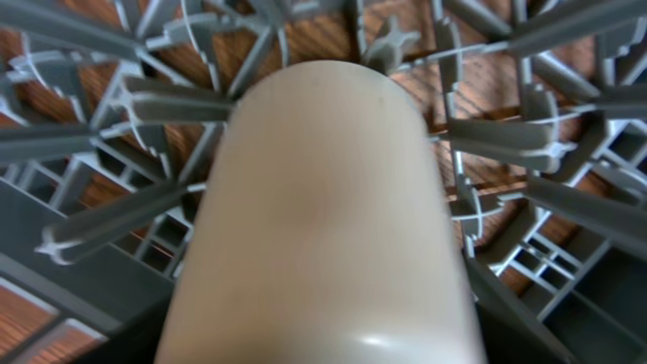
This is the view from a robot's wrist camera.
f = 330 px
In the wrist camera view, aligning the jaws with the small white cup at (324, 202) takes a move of 0.1 cm right and 3.8 cm up.
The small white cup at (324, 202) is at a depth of 6.9 cm.
